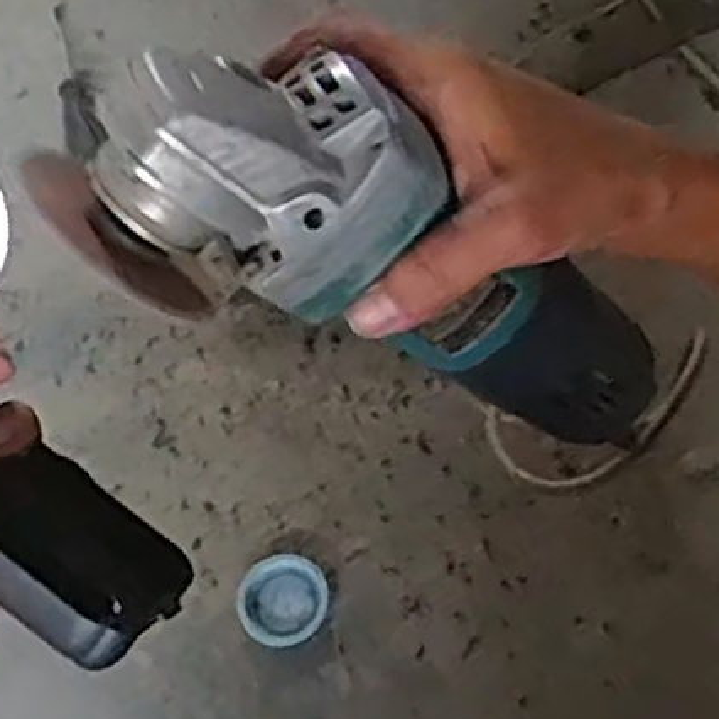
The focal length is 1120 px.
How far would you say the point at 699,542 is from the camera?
78.5cm

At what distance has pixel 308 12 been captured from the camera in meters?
1.055

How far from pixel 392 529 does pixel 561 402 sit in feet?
1.287

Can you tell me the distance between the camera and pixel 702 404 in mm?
824

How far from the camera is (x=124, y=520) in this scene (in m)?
0.359

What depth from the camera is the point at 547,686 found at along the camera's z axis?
766 mm

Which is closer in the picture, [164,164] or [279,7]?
[164,164]

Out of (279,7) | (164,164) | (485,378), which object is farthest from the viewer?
(279,7)

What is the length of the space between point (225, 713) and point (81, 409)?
25.9 cm

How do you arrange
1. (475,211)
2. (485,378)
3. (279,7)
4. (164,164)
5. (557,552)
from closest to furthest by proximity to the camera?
(164,164)
(475,211)
(485,378)
(557,552)
(279,7)

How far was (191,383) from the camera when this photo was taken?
898 mm

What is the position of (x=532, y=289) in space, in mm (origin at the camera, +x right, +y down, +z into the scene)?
(61, -25, 393)

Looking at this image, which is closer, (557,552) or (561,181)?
(561,181)

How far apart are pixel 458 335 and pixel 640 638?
1.476ft

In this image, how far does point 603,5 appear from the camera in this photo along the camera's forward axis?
994mm

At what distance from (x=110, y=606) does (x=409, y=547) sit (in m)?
0.486

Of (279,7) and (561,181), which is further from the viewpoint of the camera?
(279,7)

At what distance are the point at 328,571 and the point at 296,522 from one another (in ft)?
0.142

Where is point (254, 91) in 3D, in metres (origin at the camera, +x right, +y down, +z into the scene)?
(-0.030, -0.079, 0.334)

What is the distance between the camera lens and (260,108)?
1.072 ft

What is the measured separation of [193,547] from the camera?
833mm

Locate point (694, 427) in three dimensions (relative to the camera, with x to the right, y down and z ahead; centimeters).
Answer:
(24.9, 5.1, 81.7)
